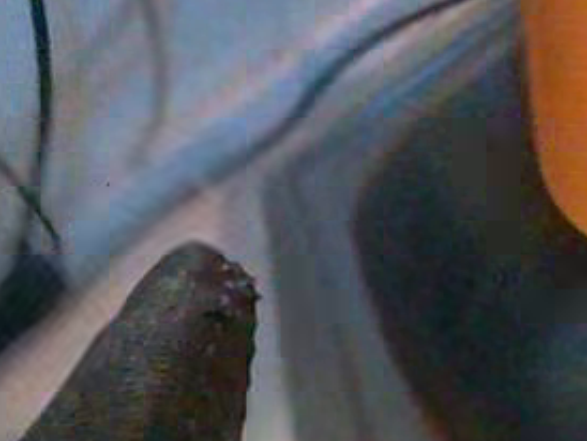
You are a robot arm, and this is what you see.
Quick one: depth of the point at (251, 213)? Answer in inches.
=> 17.9 inches
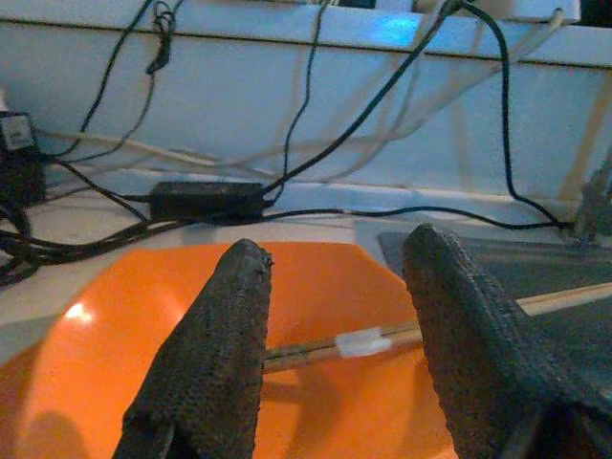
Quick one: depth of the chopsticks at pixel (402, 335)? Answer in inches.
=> 7.7 inches
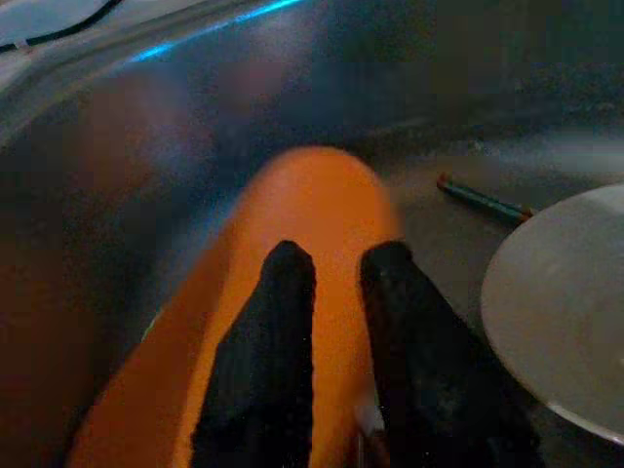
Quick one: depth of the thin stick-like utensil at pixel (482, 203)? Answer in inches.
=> 12.2 inches
